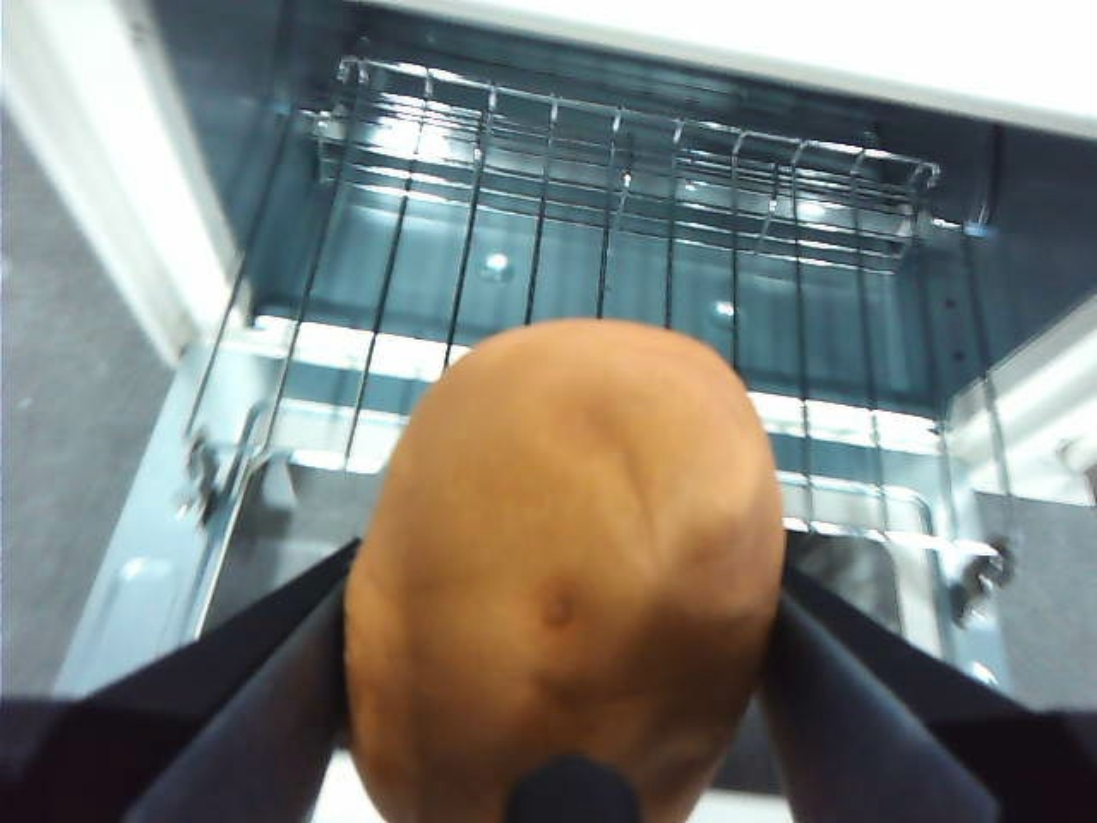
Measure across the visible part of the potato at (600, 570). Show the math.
Physical size ≈ 5.6 cm
Opposite edges: (350, 570), (782, 570)
Size in pixels = 782 - 350 = 432 px
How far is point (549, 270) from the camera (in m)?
0.331
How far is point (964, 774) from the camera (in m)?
0.073
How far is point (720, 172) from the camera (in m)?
0.341
